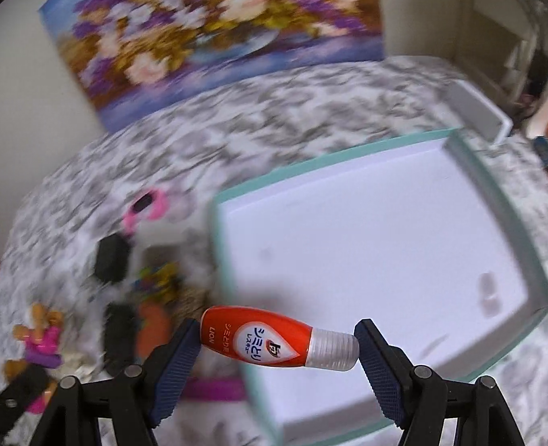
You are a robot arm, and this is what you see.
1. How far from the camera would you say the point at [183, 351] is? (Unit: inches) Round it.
3in
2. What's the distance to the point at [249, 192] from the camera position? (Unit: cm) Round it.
24cm
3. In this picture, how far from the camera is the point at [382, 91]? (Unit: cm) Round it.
32cm
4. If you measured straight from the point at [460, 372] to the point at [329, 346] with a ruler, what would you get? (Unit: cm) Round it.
15cm
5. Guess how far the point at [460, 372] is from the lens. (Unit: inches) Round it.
5in
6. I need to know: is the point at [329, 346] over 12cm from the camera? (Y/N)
N
